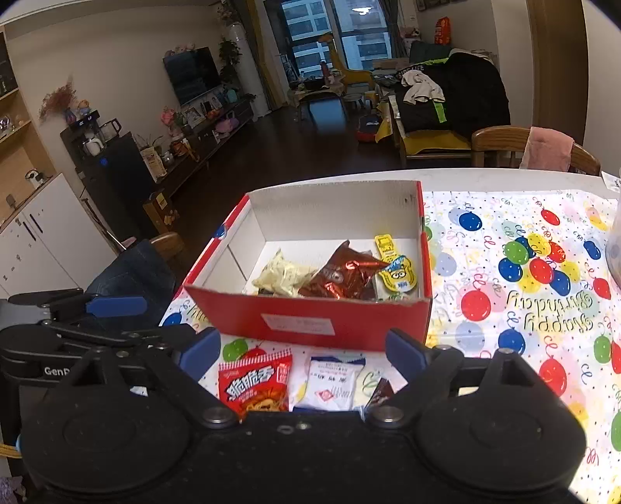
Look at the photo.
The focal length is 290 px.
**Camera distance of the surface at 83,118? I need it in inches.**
Approximately 63.1 inches.

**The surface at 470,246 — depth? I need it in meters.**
0.403 meters, roughly.

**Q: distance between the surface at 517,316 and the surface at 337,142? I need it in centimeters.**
Estimated: 272.4 centimeters.

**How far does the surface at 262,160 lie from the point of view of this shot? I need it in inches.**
That's 111.0 inches.

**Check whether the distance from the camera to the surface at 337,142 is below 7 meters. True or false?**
true

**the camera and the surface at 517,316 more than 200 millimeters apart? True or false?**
true

